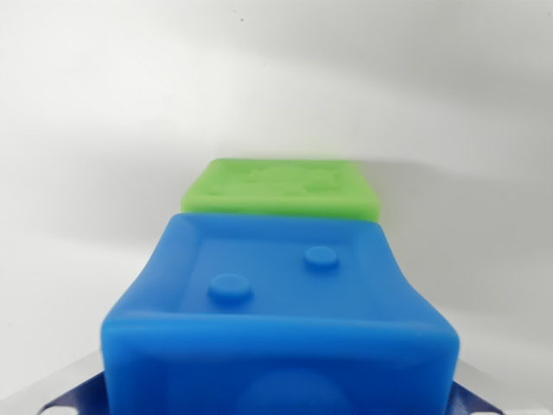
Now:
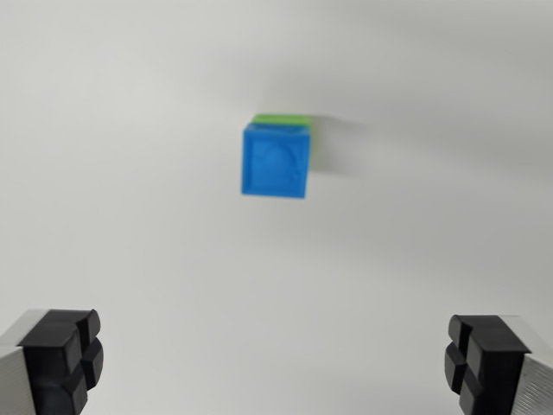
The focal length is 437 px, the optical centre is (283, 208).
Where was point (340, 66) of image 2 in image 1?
[449, 23]
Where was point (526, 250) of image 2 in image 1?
out of view
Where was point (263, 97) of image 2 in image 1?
[237, 112]
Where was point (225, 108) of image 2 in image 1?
[134, 142]
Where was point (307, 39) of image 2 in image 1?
out of view
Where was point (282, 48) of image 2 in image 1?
out of view
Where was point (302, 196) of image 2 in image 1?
out of view
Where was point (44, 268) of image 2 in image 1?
out of view
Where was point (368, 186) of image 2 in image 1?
[503, 329]
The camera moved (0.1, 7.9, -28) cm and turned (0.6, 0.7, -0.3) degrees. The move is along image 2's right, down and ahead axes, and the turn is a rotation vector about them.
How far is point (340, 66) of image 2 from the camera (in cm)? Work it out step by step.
In image 1: (449, 23)
Lens distortion: small
Without the rotation = (449, 23) rotated by (-0.6, -0.7, 0.3) degrees = (443, 30)
Disparity in x = 443 - 340 = 103 px
Pixels from centre = 443 - 283 = 160 px
Depth = (focal length * move right - pixels from centre * move ahead) / disparity = (437 * 0.1 - 160 * (-28)) / 103 = (43.7 - (-4480)) / 103 = 4523.7 / 103 = 43.9 cm
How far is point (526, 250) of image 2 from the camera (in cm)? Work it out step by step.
In image 1: out of view, so can't triangulate
Depth by eye: about 49.0 cm
